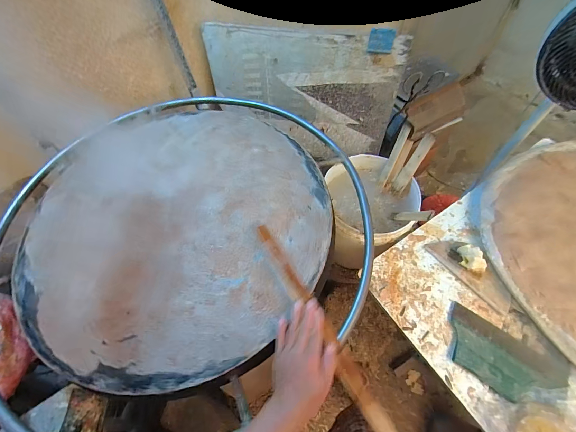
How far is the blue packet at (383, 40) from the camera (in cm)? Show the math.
Endpoints: (368, 40), (394, 40)
Real size ≈ 7.2 cm
Size in the image = 394 - 368 = 26 px
Focal length ≈ 270 px
Depth = focal length × real size / size in the image = 270 × 7.2 / 26 = 74.8 cm
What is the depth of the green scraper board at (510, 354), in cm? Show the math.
Endpoints: (448, 319), (568, 378)
Real size ≈ 28.0 cm
Size in the image = √((568 - 448)² + (378 - 319)²) = 134 px
Depth = focal length × real size / size in the image = 270 × 28.0 / 134 = 56.4 cm
